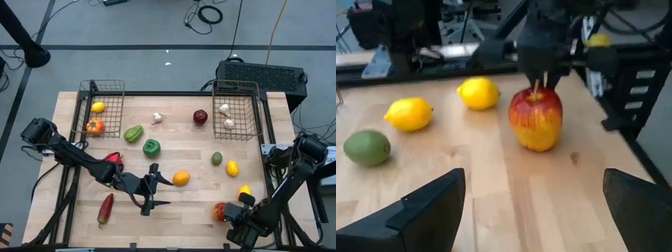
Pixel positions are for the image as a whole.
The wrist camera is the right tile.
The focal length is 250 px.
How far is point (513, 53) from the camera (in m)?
0.354
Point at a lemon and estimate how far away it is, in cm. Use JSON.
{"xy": [478, 93], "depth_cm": 41.3}
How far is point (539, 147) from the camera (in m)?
0.342
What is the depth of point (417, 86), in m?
0.500
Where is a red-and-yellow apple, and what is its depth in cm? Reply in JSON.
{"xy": [535, 118], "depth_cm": 31.4}
